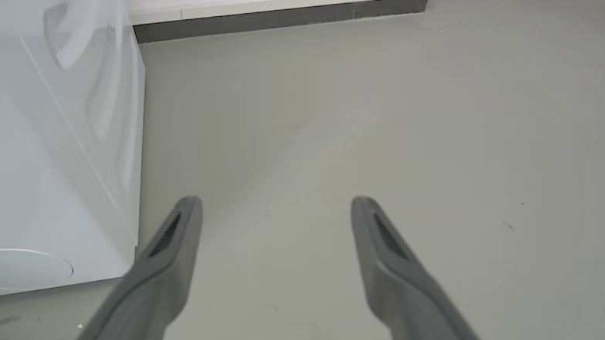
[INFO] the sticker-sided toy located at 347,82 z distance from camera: No sticker-sided toy in this image.
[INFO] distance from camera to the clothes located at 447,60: Not visible.
[INFO] wall skirting pixel: 279,14
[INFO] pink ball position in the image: Not in view.
